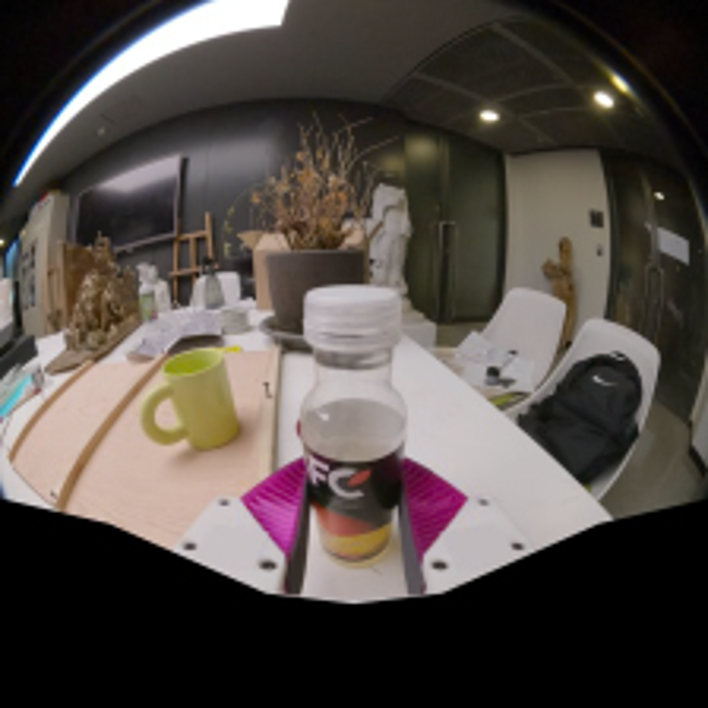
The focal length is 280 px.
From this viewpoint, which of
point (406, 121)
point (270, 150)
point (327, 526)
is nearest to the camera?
point (327, 526)

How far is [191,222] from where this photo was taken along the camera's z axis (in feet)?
6.757

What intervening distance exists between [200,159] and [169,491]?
9.570ft

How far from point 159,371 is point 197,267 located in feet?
7.325

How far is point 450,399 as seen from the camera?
0.390m

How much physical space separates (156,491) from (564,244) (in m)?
3.535

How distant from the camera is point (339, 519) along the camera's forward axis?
11.5cm

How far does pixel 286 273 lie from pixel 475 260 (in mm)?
3442

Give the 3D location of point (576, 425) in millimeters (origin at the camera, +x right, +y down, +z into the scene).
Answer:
(584, 192, 529)

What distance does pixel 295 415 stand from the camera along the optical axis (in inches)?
13.84

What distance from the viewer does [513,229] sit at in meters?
3.223

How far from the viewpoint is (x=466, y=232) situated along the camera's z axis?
3117 millimetres

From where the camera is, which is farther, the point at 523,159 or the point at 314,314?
the point at 523,159

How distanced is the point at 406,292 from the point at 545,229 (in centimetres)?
229.1

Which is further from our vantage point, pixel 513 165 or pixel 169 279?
pixel 513 165

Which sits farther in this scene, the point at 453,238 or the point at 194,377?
the point at 453,238

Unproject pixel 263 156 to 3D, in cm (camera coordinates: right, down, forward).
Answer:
(-88.4, -188.6, 204.2)

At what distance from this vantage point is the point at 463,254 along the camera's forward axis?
126.47 inches

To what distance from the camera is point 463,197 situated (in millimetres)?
2929

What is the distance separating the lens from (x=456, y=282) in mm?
3333

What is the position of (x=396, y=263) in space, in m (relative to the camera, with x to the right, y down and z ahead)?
(0.359, -0.778, 2.326)

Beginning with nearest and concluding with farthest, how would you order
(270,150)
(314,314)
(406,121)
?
(314,314)
(270,150)
(406,121)

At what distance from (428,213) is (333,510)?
3.387 metres
